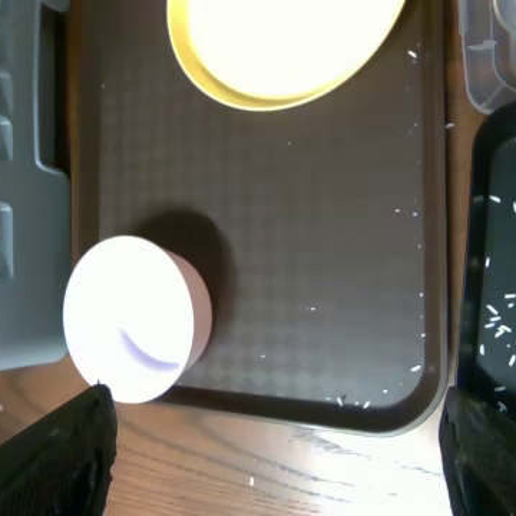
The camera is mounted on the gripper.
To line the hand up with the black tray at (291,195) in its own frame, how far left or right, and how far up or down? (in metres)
0.012 metres to the right, 0.029 metres down
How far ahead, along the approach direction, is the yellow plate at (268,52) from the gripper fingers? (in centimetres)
About 30.1 centimetres
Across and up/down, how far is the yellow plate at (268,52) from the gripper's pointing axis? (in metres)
0.005 metres to the left, 0.066 metres up
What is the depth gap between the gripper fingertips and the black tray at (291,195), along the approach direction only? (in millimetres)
About 251 millimetres
